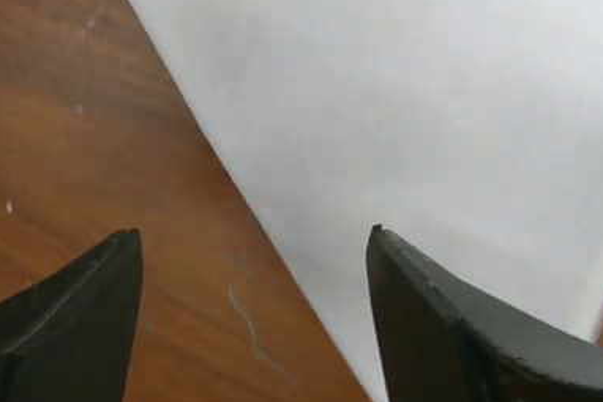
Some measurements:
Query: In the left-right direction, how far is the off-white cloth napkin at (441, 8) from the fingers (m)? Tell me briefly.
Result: Should be 0.054 meters to the right.
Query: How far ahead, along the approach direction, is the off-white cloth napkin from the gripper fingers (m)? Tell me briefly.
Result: Approx. 0.070 meters.
